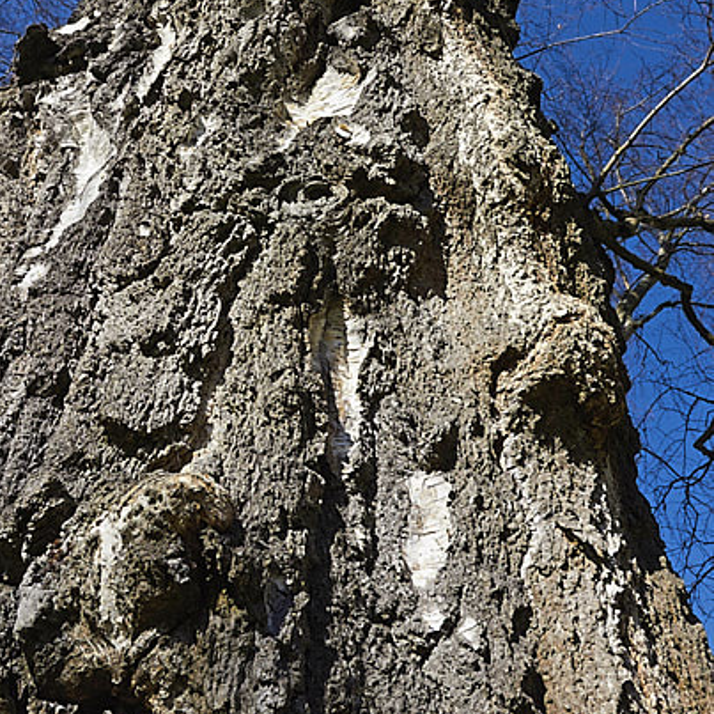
Ranking the gnarled knot on trunk at [117, 585] and the spot at pixel [387, 101] by depth, the farther comes out as the spot at pixel [387, 101].
Between the spot at pixel [0, 174] and the spot at pixel [321, 665], the one that lies farther from the camera is the spot at pixel [0, 174].
The distance of the spot at pixel [443, 576] from the spot at pixel [0, 174] is about 66.5 cm.
In camera coordinates, the spot at pixel [443, 576] has a depth of 105.9 cm.
